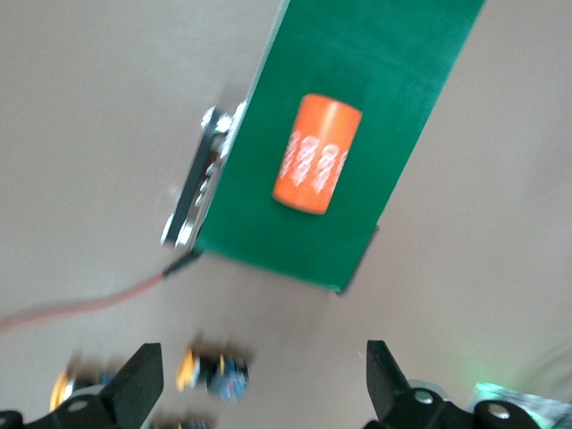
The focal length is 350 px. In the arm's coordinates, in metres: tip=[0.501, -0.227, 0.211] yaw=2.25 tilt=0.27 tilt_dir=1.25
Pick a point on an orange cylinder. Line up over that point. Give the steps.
Orange cylinder: pixel (326, 124)
Going straight down, the gripper lands at: (251, 236)
Gap right in the image ≈ 0.058 m
Gap up in the image ≈ 0.096 m
Image right, in the arm's axes = (cos(yaw), sin(yaw)) = (cos(2.25), sin(2.25)) = (-0.628, 0.778)
Image up, in the arm's axes = (-sin(yaw), cos(yaw)) = (-0.778, -0.628)
Move = gap right × image right + gap up × image up = 0.058 × (-0.628, 0.778) + 0.096 × (-0.778, -0.628) = (-0.111, -0.015) m
New position = tip + move = (0.501, -0.227) + (-0.111, -0.015) = (0.390, -0.242) m
Distance to move = √((-0.111)² + (-0.015)²) = 0.112 m
Lined up already (within 0.02 m)? 0.112 ≥ 0.02, so no
